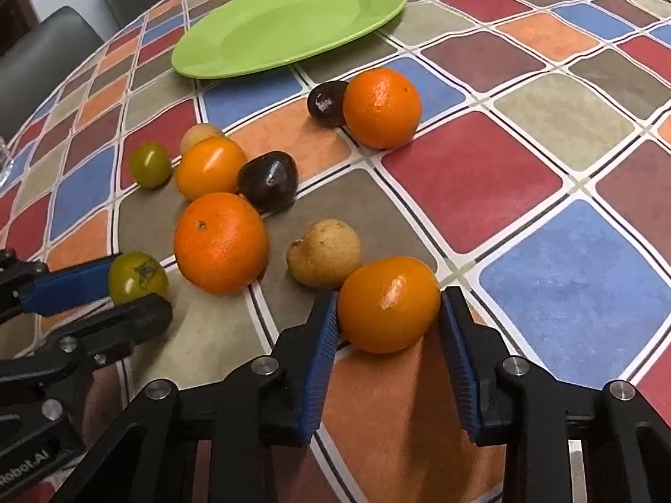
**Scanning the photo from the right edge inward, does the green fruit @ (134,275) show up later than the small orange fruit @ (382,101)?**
yes

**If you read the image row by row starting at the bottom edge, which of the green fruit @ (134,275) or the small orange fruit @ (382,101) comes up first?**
the green fruit

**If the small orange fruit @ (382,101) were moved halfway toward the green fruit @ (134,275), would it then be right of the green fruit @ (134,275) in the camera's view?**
yes

